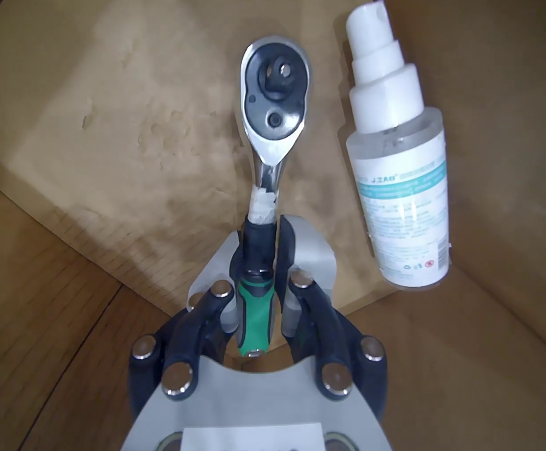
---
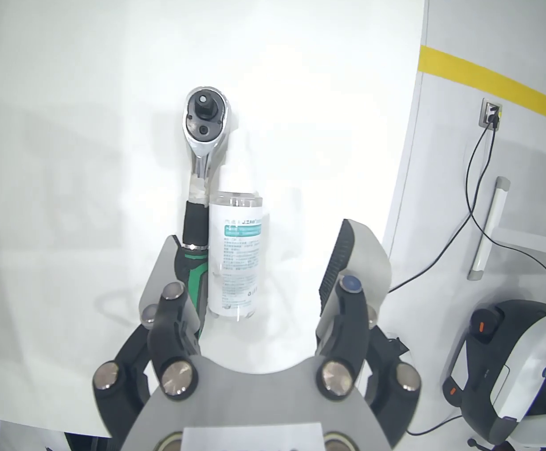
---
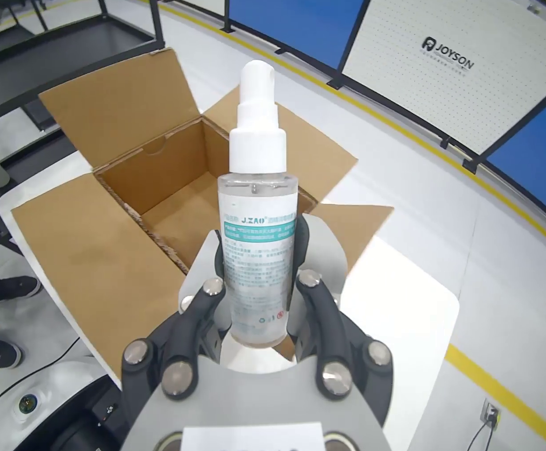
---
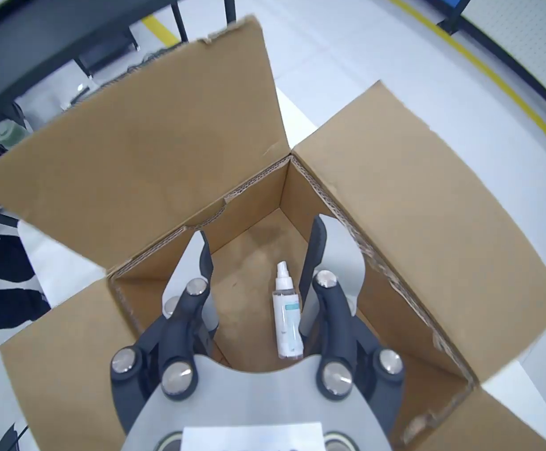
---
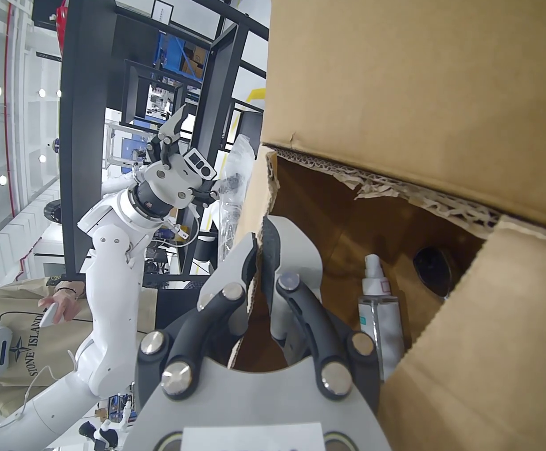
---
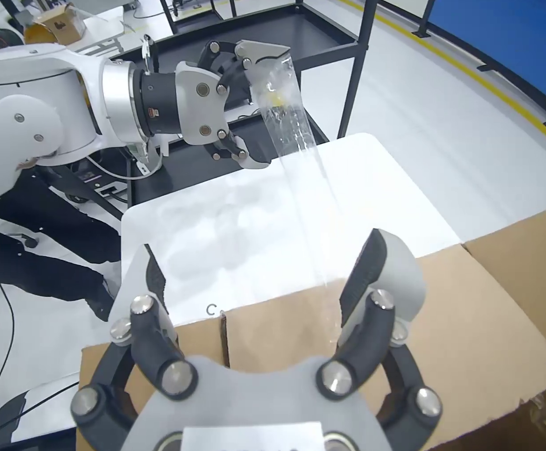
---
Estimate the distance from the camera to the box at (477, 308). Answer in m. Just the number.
0.164
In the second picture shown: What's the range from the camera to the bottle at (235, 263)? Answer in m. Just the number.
0.157
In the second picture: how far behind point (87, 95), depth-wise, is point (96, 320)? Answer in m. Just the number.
0.039
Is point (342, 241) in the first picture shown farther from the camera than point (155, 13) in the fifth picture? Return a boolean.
False
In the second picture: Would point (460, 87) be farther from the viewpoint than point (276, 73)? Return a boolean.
True
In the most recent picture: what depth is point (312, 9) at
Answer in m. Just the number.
0.555
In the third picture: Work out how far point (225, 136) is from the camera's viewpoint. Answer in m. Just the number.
0.417
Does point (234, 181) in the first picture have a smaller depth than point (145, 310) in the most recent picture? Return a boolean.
False
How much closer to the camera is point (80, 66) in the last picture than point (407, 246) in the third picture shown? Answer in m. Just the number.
1.184
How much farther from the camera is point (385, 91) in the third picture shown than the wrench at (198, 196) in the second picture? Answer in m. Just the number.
1.847
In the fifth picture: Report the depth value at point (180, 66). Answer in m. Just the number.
2.552
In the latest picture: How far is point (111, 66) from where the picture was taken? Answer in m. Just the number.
0.175
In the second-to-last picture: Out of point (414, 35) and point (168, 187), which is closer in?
point (414, 35)
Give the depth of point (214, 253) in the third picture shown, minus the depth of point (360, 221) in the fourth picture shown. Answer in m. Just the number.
-0.112
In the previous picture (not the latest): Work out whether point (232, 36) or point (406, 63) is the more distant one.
point (232, 36)
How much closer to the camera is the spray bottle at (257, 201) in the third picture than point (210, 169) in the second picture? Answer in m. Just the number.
0.066
